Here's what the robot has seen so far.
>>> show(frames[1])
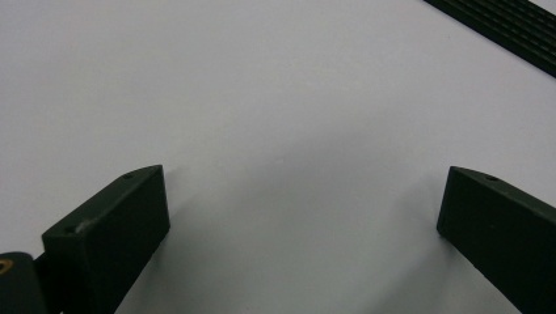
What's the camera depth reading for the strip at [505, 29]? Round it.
14 centimetres.
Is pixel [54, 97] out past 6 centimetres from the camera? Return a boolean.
True
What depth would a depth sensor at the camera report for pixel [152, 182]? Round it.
8 centimetres.
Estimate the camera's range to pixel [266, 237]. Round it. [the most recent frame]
10 centimetres.
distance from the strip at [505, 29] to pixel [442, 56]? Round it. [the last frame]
4 centimetres.
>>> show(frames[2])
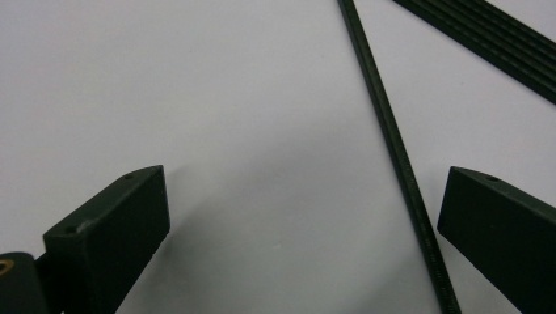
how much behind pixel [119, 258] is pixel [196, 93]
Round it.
6 centimetres.
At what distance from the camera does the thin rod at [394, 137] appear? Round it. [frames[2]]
11 centimetres.
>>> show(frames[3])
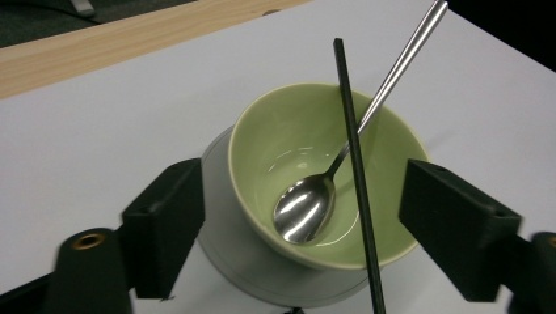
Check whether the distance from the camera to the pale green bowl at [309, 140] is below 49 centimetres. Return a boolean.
True
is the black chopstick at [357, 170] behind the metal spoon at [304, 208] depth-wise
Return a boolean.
False
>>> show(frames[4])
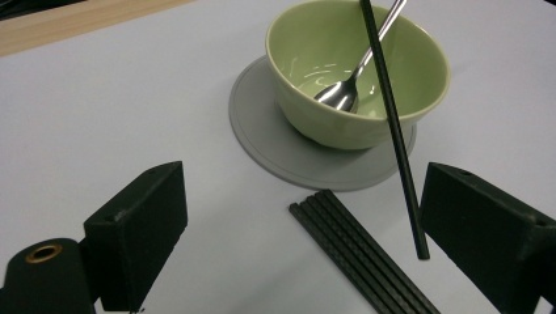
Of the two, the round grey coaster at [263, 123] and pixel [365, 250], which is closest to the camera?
Pixel [365, 250].
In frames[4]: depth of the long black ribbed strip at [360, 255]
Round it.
18 centimetres.
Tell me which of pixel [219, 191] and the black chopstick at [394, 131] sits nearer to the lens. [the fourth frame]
The black chopstick at [394, 131].
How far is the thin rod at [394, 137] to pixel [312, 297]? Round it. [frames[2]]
7 centimetres.
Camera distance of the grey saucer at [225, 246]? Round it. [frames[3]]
19 centimetres.
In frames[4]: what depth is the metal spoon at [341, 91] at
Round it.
21 centimetres.
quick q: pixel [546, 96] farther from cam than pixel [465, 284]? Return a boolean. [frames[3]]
True
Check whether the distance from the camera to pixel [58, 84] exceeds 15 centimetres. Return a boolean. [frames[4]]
True
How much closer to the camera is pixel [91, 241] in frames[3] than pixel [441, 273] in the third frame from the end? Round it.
3 centimetres.
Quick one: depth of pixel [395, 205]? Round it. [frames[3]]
19 centimetres.
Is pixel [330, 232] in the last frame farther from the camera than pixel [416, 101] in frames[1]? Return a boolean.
True
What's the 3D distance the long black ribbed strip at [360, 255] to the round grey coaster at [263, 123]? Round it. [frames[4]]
12 centimetres.
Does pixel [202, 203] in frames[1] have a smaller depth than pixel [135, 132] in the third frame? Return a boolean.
True
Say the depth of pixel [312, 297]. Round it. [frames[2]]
9 centimetres.
